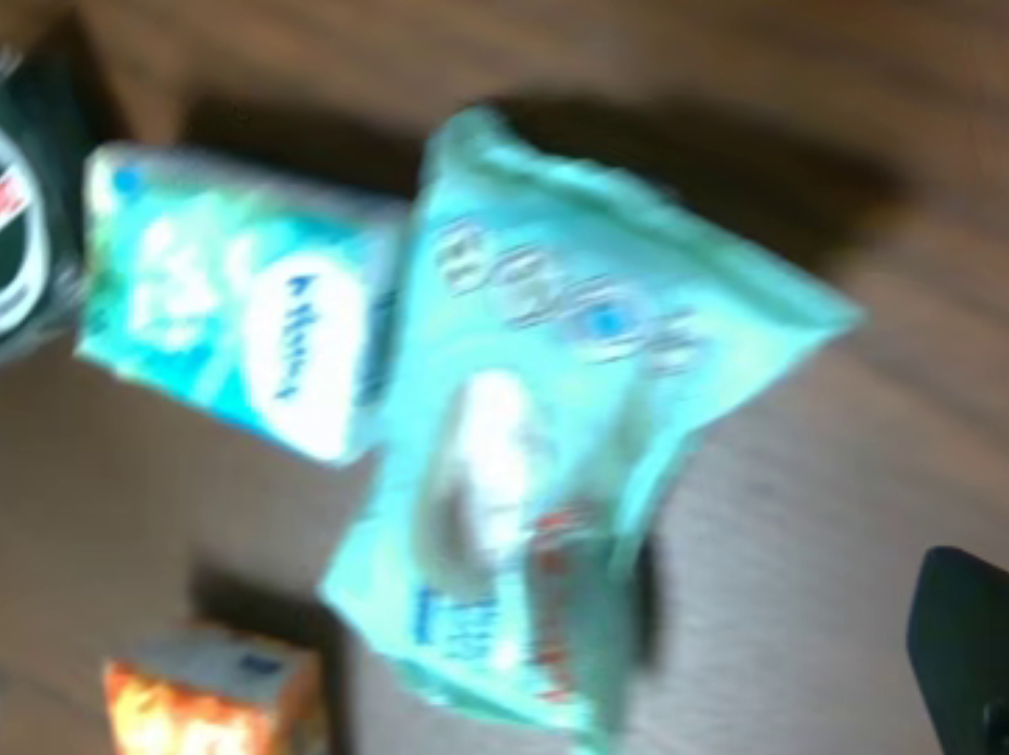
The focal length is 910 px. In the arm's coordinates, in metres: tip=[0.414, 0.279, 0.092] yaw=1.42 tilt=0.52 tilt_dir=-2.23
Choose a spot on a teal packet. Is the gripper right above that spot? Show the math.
Teal packet: pixel (600, 318)
Going straight down, the gripper lands at: (606, 456)
Gap right in the picture ≈ -0.001 m
Gap up in the picture ≈ 0.025 m
Picture right, in the arm's axes = (cos(yaw), sin(yaw)) = (cos(1.42), sin(1.42)) = (0.150, 0.989)
Picture up, in the arm's axes = (-sin(yaw), cos(yaw)) = (-0.989, 0.150)
Move = gap right · picture right + gap up · picture up = -0.001 · (0.150, 0.989) + 0.025 · (-0.989, 0.150) = (-0.025, 0.003) m
New position = tip + move = (0.414, 0.279) + (-0.025, 0.003) = (0.389, 0.282) m
Length of the move = √((-0.025)² + 0.003²) = 0.025 m
Lined up (within 0.02 m)? 0.025 ≥ 0.02, so no
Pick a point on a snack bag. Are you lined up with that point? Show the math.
Snack bag: pixel (216, 695)
Going straight down, the gripper lands at: (606, 456)
Gap right in the picture ≈ -0.092 m
Gap up in the picture ≈ -0.076 m
Picture right, in the arm's axes = (cos(yaw), sin(yaw)) = (cos(1.42), sin(1.42)) = (0.150, 0.989)
Picture up, in the arm's axes = (-sin(yaw), cos(yaw)) = (-0.989, 0.150)
Move = gap right · picture right + gap up · picture up = -0.092 · (0.150, 0.989) + (-0.076) · (-0.989, 0.150) = (0.061, -0.102) m
New position = tip + move = (0.414, 0.279) + (0.061, -0.102) = (0.475, 0.177) m
Length of the move = √(0.061² + (-0.102)²) = 0.119 m
Lined up (within 0.02 m)? 0.119 ≥ 0.02, so no
